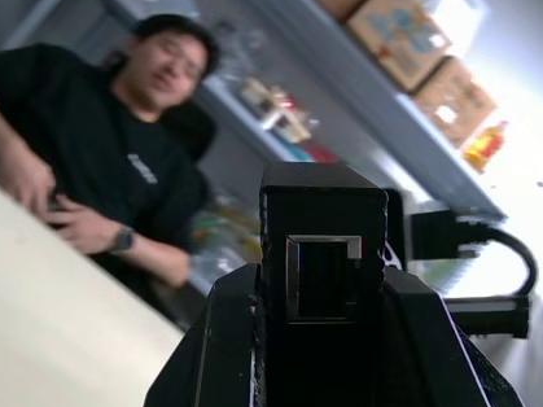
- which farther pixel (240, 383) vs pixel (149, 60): pixel (149, 60)
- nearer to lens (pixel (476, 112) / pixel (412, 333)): pixel (412, 333)
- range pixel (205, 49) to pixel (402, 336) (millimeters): 1123
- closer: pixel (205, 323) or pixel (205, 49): pixel (205, 323)
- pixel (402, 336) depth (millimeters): 74
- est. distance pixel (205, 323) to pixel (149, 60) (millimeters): 1062
